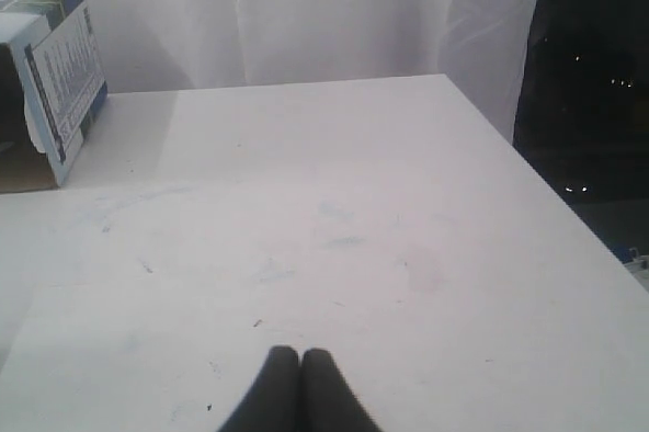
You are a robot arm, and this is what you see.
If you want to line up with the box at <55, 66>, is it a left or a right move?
Going by the photo, left.
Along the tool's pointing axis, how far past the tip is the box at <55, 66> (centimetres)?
Around 36.0 centimetres forward.
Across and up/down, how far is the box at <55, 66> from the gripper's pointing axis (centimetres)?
You'd move 19.2 centimetres left and 5.1 centimetres up.
